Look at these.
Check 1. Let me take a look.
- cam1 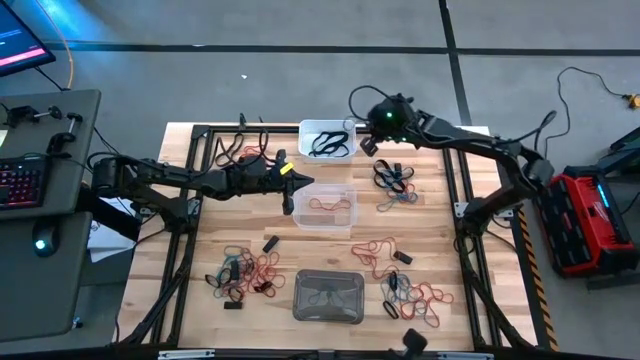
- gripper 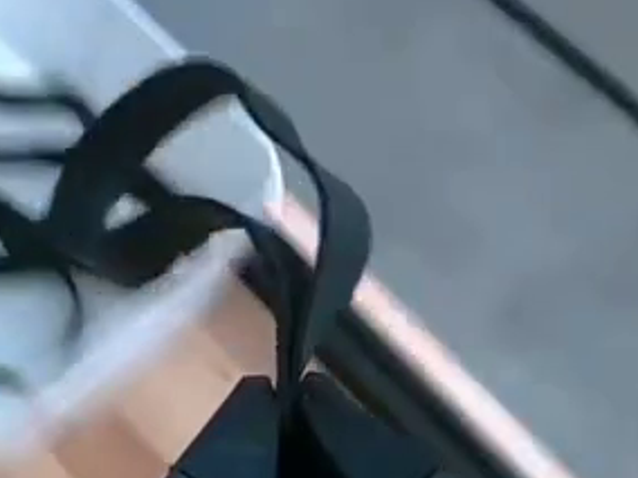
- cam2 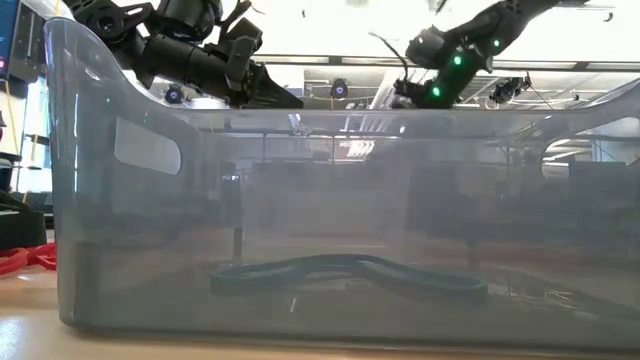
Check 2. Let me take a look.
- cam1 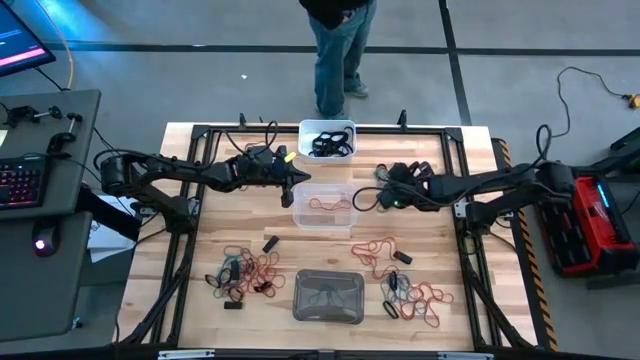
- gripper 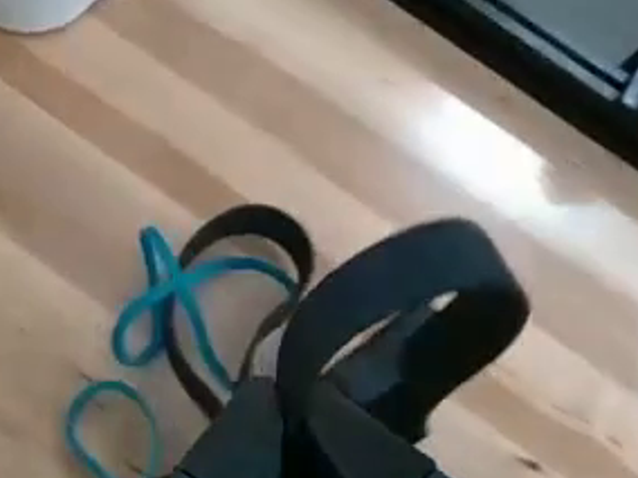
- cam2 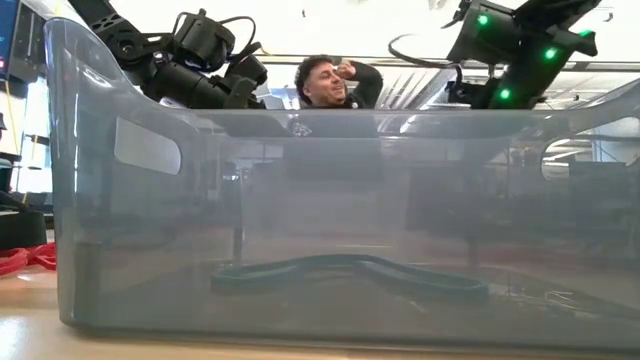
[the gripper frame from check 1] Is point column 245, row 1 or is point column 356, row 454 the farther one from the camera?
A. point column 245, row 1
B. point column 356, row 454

A. point column 245, row 1

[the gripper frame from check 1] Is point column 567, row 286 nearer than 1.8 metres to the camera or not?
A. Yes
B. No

A. Yes

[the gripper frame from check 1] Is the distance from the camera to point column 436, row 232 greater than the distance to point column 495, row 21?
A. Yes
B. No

B. No

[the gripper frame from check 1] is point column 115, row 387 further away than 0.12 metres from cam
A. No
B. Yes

B. Yes

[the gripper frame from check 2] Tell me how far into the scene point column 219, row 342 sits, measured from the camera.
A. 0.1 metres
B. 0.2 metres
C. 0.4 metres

B. 0.2 metres

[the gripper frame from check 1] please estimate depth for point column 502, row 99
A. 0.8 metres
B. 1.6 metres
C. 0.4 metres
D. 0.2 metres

B. 1.6 metres

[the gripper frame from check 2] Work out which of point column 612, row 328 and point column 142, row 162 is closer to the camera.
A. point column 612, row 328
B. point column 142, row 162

B. point column 142, row 162

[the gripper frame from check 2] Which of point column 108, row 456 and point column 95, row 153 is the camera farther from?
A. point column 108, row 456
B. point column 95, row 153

B. point column 95, row 153

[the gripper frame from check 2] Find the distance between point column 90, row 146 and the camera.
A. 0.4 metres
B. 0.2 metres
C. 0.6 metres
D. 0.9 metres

B. 0.2 metres

